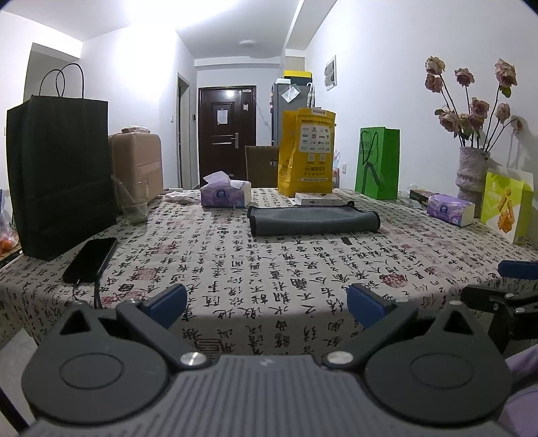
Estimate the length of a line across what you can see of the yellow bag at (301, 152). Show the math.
Real span ≈ 19.1 cm
Edges: (279, 151), (333, 154)
Span in pixels = √((333 − 279)² + (154 − 151)²) = 54 px
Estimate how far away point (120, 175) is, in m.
0.587
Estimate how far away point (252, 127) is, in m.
4.710
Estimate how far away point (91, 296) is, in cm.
27.1
